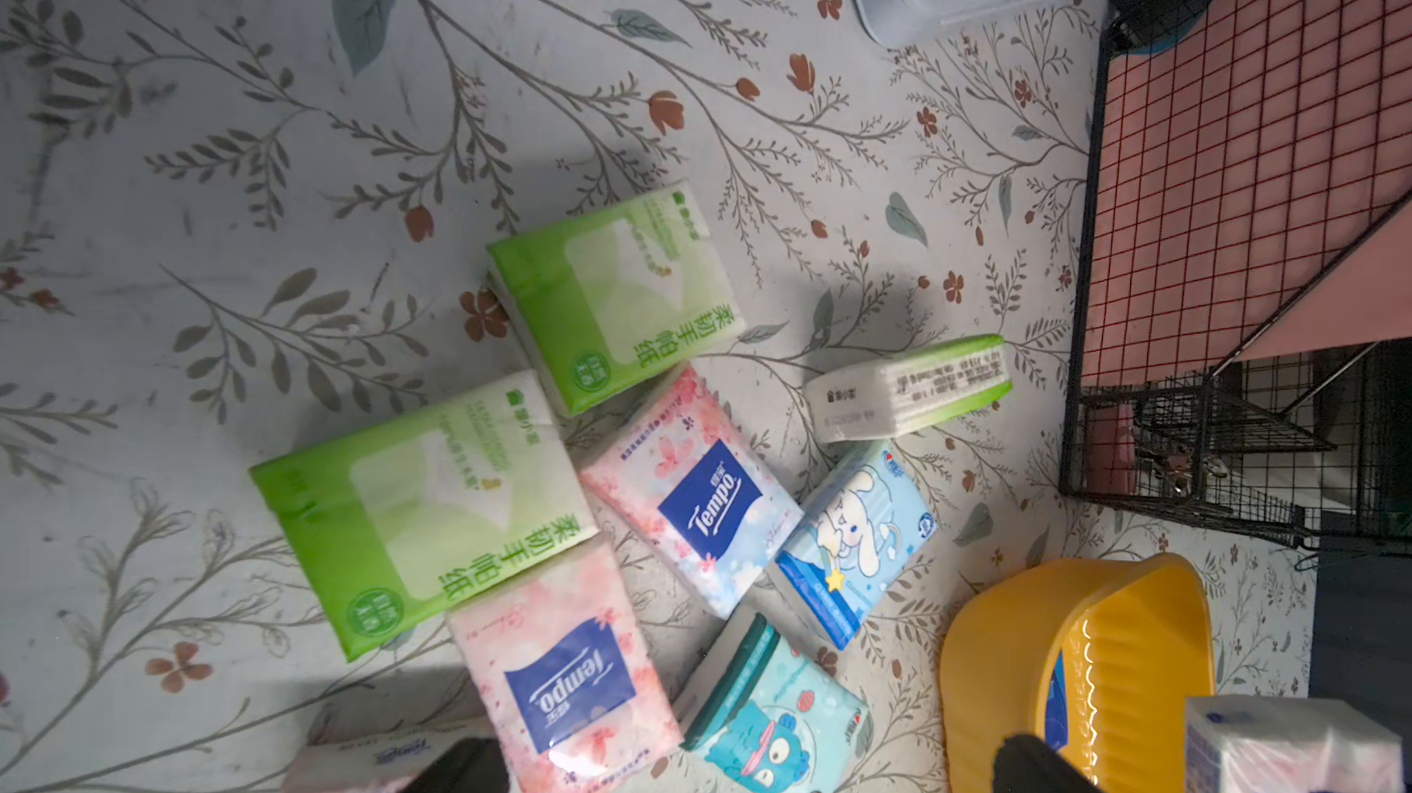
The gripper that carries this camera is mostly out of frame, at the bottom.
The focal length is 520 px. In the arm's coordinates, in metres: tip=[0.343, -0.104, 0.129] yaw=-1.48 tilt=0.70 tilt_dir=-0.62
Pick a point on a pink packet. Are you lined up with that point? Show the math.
Pink packet: at (547, 633)
Spot straight below the gripper: (612, 644)
Gap right in the picture ~ -0.020 m
Gap up in the picture ~ 0.006 m
Picture right, in the arm's axes = (cos(yaw), sin(yaw)) = (cos(-1.48), sin(-1.48)) = (0.091, -0.996)
Picture up, in the arm's axes = (-sin(yaw), cos(yaw)) = (0.996, 0.091)
Move = gap right * picture right + gap up * picture up = -0.020 * (0.091, -0.996) + 0.006 * (0.996, 0.091) = (0.004, 0.020) m
New position = tip + move = (0.343, -0.104) + (0.004, 0.020) = (0.347, -0.084) m
Distance to move = sqrt(0.004**2 + 0.020**2) = 0.02040 m
Lined up (within 0.02 m)? 0.02040 >= 0.02, so no
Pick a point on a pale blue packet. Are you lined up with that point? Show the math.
Pale blue packet: at (868, 523)
Spot straight below the gripper: (612, 644)
Gap right in the picture ~ 0.109 m
Gap up in the picture ~ 0.034 m
Picture right, in the arm's axes = (cos(yaw), sin(yaw)) = (cos(-1.48), sin(-1.48)) = (0.091, -0.996)
Picture up, in the arm's axes = (-sin(yaw), cos(yaw)) = (0.996, 0.091)
Move = gap right * picture right + gap up * picture up = 0.109 * (0.091, -0.996) + 0.034 * (0.996, 0.091) = (0.044, -0.105) m
New position = tip + move = (0.343, -0.104) + (0.044, -0.105) = (0.387, -0.209) m
Distance to move = sqrt(0.044**2 + (-0.105)**2) = 0.114 m
Lined up (within 0.02 m)? 0.114 >= 0.02, so no
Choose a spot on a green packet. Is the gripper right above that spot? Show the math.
Green packet: at (422, 507)
Spot straight below the gripper: (612, 644)
Gap right in the picture ~ -0.053 m
Gap up in the picture ~ 0.042 m
Picture right, in the arm's axes = (cos(yaw), sin(yaw)) = (cos(-1.48), sin(-1.48)) = (0.091, -0.996)
Picture up, in the arm's axes = (-sin(yaw), cos(yaw)) = (0.996, 0.091)
Move = gap right * picture right + gap up * picture up = -0.053 * (0.091, -0.996) + 0.042 * (0.996, 0.091) = (0.037, 0.057) m
New position = tip + move = (0.343, -0.104) + (0.037, 0.057) = (0.380, -0.047) m
Distance to move = sqrt(0.037**2 + 0.057**2) = 0.068 m
Lined up (within 0.02 m)? 0.068 >= 0.02, so no
